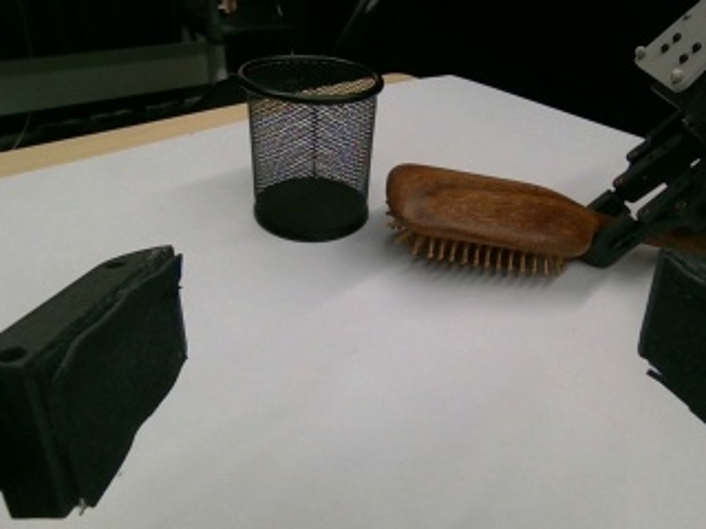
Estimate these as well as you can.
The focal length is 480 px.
Out of the surface at <572, 344> and the surface at <248, 490>, which is closer in?
surface at <248, 490>
Which is the more distant of the surface at <380, 461> and the surface at <294, 157>?
surface at <294, 157>
Okay, the surface at <245, 76> versus the surface at <115, 316>: which one's closer to the camera?
surface at <115, 316>
Report the point-to-point distance between the surface at <380, 461> and the surface at <245, 76>. Give it in centimeters. Digits only.
23.3
